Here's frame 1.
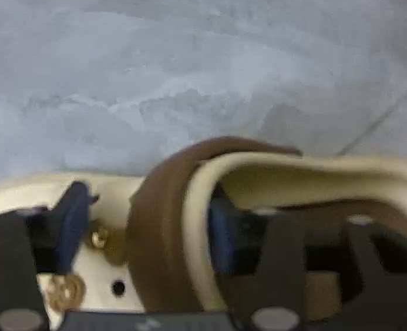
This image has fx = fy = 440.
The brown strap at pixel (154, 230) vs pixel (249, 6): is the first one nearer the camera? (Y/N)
Y
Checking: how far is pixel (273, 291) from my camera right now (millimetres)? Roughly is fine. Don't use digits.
Seventy-four millimetres
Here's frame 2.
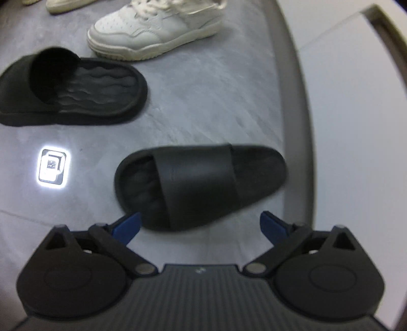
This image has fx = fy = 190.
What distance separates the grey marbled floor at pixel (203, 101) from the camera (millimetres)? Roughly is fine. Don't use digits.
Three hundred sixty-two millimetres
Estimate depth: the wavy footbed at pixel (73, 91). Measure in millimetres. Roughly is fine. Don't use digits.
Two hundred thirty millimetres
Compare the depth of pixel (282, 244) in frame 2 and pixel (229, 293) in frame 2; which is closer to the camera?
Pixel (229, 293) in frame 2
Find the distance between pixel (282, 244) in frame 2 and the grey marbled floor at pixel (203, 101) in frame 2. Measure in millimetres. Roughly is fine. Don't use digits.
Three hundred thirty-three millimetres
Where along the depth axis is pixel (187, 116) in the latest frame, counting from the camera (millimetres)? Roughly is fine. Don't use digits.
Three hundred forty-one millimetres
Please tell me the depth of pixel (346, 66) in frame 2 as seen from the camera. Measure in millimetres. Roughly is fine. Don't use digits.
Two hundred thirteen millimetres
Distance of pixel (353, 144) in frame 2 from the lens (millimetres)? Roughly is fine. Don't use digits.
Two hundred eleven millimetres
